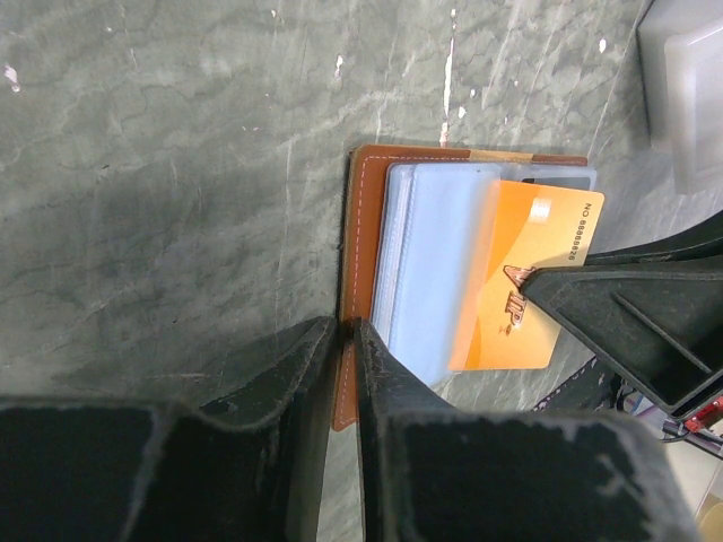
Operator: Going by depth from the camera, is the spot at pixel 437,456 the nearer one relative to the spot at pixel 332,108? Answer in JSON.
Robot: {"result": true}
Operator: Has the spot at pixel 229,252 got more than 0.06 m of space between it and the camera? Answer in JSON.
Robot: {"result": true}
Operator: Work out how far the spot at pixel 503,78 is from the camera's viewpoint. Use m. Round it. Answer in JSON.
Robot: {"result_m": 0.17}
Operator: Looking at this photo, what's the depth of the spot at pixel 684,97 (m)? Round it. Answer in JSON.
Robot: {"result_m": 0.23}
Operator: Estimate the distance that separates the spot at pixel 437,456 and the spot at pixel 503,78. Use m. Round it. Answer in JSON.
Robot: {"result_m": 0.17}
